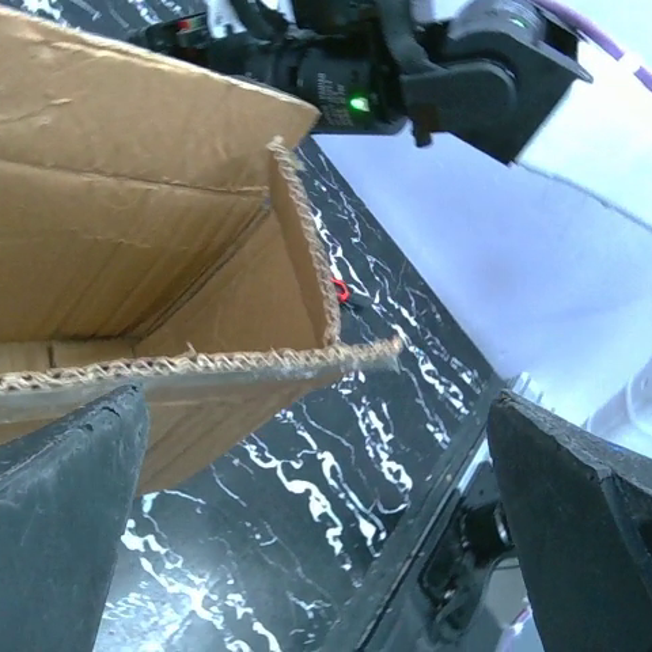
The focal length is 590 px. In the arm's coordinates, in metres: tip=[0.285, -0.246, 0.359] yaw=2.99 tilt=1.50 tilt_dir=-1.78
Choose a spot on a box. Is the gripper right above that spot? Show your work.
Box: at (37, 227)
Where the gripper would land: (14, 600)
Offset right in the image ≈ -0.069 m (as if seen from straight overhead; perspective puts the point's pixel right of the landing spot)
Offset up in the image ≈ 0.153 m
Image right, in the arm's axes = (cos(yaw), sin(yaw)) = (cos(2.99), sin(2.99)) = (-0.989, 0.151)
Image up, in the arm's axes = (-sin(yaw), cos(yaw)) = (-0.151, -0.989)
Move = offset right × image right + offset up × image up = -0.069 × (-0.989, 0.151) + 0.153 × (-0.151, -0.989) = (0.045, -0.162) m
New position = tip + move = (0.285, -0.246) + (0.045, -0.162) = (0.330, -0.408) m
Distance to move = √(0.045² + (-0.162)²) = 0.168 m
Lined up (within 0.02 m)? 0.168 ≥ 0.02, so no
